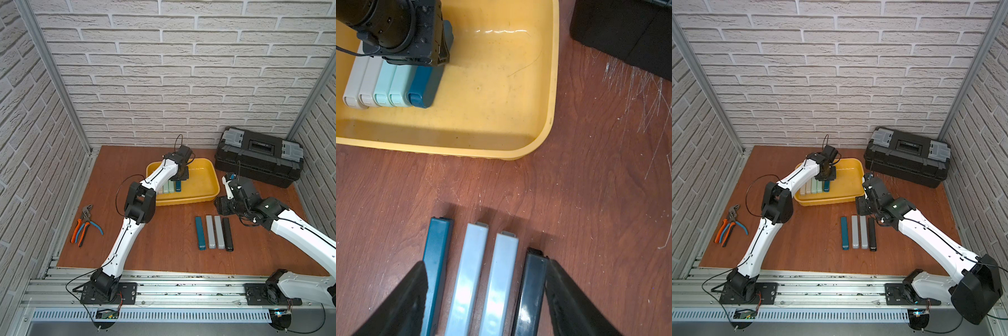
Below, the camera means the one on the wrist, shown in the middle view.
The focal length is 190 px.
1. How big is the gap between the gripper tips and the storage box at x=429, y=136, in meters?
0.249
